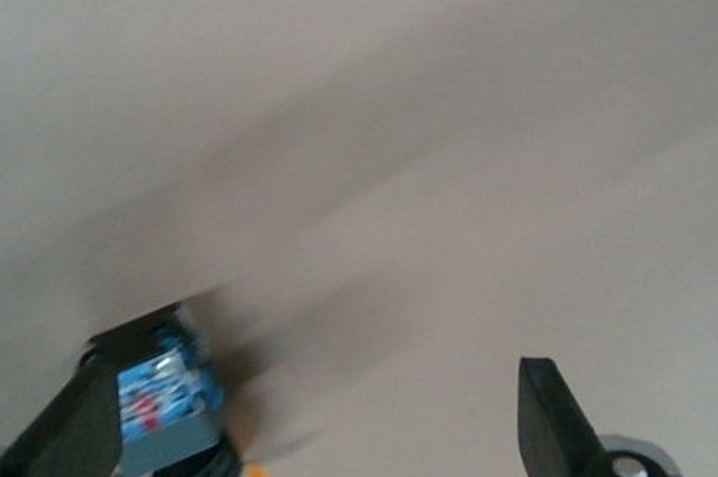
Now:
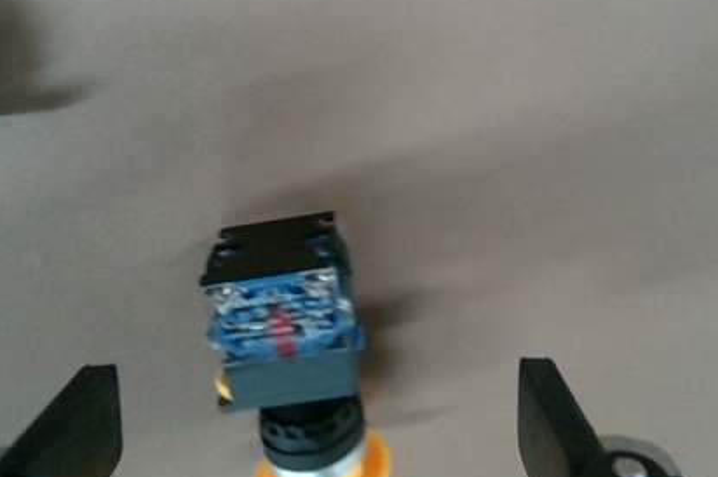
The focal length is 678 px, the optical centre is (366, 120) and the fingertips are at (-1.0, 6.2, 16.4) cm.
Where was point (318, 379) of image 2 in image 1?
[185, 440]
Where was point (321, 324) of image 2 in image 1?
[175, 397]
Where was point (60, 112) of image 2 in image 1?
out of view
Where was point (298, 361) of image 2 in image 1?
[164, 430]
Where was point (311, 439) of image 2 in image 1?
out of view
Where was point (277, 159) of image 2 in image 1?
[120, 273]
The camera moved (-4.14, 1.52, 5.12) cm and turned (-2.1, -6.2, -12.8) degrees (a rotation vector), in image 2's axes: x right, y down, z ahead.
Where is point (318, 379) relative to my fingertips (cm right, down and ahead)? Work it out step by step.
In image 1: (185, 440)
Lens distortion: small
Without the rotation = (185, 440) rotated by (2.1, 6.2, 12.8) degrees = (203, 364)
Shift in x = 203 − 318 = -115 px
Pixels from centre = 203 − 366 = -163 px
Depth = (focal length × move right − pixels from centre × move ahead) ÷ shift = (678 × (-4.14) − (-163) × 5.12) ÷ (-115) = (-2806.92 − (-834.56)) ÷ (-115) = -1972.36 ÷ (-115) = 17.2 cm
Right of the camera = (x − centre x) × depth ÷ focal length = (318 − 366) × 17.2 ÷ 678 = -1.2 cm
Down from the camera = (y − centre y) × depth ÷ focal length = (379 − 120) × 17.2 ÷ 678 = 6.6 cm
Offset = (right, down, depth) − fingertips = (-1.2, 6.6, 17.2) − (-1.0, 6.2, 16.4) = (-0.2, 0.4, 0.8) cm
Between the fingers? maybe
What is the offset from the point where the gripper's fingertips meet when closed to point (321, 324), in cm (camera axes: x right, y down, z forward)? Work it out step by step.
In image 1: (175, 397)
Lens distortion: small
Without the rotation = (175, 397) rotated by (2.1, 6.2, 12.8) degrees = (202, 322)
Shift in x = 202 − 321 = -119 px
Pixels from centre = 202 − 366 = -164 px
Depth = (focal length × move right − pixels from centre × move ahead) ÷ shift = (678 × (-4.14) − (-164) × 5.12) ÷ (-119) = (-2806.92 − (-839.68)) ÷ (-119) = -1967.24 ÷ (-119) = 16.5 cm
Right of the camera = (x − centre x) × depth ÷ focal length = (321 − 366) × 16.5 ÷ 678 = -1.1 cm
Down from the camera = (y − centre y) × depth ÷ focal length = (324 − 120) × 16.5 ÷ 678 = 5.0 cm
Offset = (right, down, depth) − fingertips = (-1.1, 5.0, 16.5) − (-1.0, 6.2, 16.4) = (-0.1, -1.2, 0.1) cm
Between the fingers? maybe
